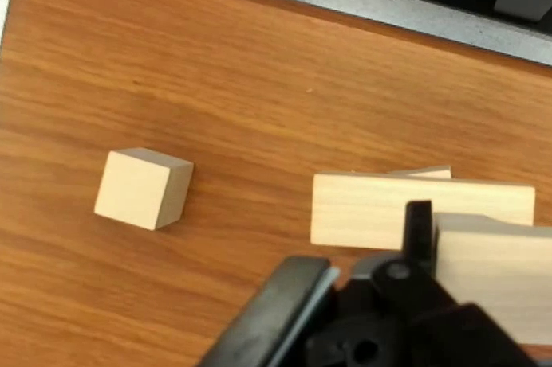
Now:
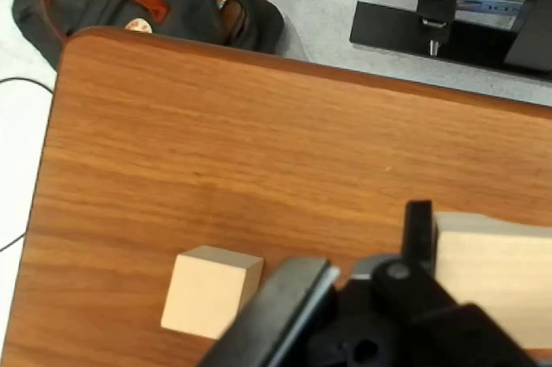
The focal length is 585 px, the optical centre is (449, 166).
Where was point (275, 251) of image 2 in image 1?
[204, 157]
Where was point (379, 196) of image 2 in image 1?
[298, 114]
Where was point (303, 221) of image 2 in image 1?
[230, 132]
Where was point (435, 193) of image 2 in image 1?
[351, 115]
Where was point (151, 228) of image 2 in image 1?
[94, 128]
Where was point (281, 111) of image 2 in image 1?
[214, 29]
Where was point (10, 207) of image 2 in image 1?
hidden
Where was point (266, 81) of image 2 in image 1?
[202, 1]
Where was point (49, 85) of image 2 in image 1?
hidden
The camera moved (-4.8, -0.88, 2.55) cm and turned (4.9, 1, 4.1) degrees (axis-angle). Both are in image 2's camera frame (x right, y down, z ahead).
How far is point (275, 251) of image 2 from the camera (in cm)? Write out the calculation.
In image 1: (204, 157)
Lens distortion: small
Corrected for the turn = (204, 157) rotated by (-4.9, -1, -4.1) degrees = (193, 225)
Parallax in x = 193 - 275 = -82 px
Pixels from centre = 193 - 449 = -256 px
Depth = (focal length × move right - pixels from centre × move ahead) / parallax = (585 × (-4.8) - (-256) × 2.55) / (-82) = (-2808 - (-652.8)) / (-82) = -2155.2 / (-82) = 26.3 cm
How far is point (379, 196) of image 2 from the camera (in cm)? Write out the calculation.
In image 1: (298, 114)
Lens distortion: small
Corrected for the turn = (298, 114) rotated by (-4.9, -1, -4.1) degrees = (286, 175)
Parallax in x = 286 - 379 = -93 px
Pixels from centre = 286 - 449 = -163 px
Depth = (focal length × move right - pixels from centre × move ahead) / parallax = (585 × (-4.8) - (-163) × 2.55) / (-93) = (-2808 - (-415.65)) / (-93) = -2392.35 / (-93) = 25.7 cm
